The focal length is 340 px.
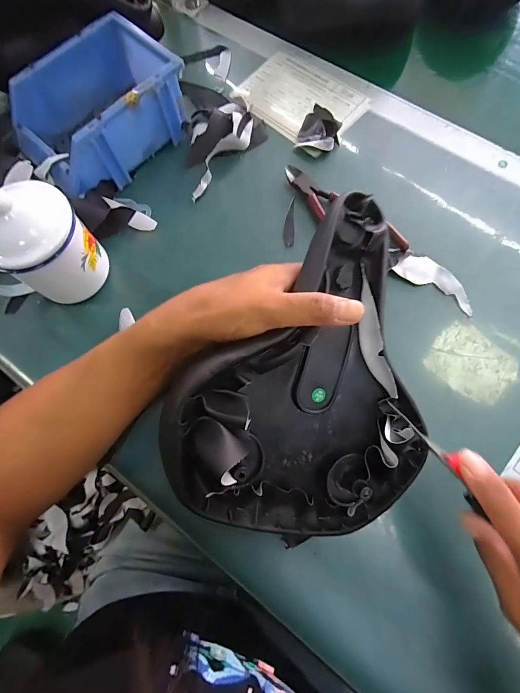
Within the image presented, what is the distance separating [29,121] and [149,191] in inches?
5.81

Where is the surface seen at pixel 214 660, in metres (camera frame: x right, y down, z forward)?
(-0.028, 0.189, 0.202)

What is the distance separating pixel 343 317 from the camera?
0.205 meters

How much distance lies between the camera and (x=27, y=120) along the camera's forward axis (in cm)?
38.3

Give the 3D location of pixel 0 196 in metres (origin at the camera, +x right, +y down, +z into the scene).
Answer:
(-0.204, -0.117, 0.268)

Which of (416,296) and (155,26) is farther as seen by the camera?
(155,26)

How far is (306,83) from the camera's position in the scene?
0.440m

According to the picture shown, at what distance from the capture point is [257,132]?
1.364ft

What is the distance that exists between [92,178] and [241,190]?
16.4 centimetres

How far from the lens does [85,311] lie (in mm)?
371

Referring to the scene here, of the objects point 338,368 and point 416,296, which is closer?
point 338,368

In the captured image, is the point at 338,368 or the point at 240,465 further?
the point at 338,368

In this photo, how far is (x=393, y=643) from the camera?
0.264 meters

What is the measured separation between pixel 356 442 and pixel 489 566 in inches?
4.02

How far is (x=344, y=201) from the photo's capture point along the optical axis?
0.238 meters

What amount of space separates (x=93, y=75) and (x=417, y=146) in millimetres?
397

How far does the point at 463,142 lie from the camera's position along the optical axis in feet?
1.321

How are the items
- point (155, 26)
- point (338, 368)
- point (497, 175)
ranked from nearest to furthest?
point (338, 368) → point (497, 175) → point (155, 26)

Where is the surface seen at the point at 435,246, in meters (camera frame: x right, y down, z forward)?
(0.189, -0.107, 0.365)

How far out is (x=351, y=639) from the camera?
0.266 m

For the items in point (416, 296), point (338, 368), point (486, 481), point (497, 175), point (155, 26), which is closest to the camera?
point (486, 481)

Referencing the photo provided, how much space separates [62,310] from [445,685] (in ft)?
1.569

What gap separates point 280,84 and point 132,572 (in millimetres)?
626
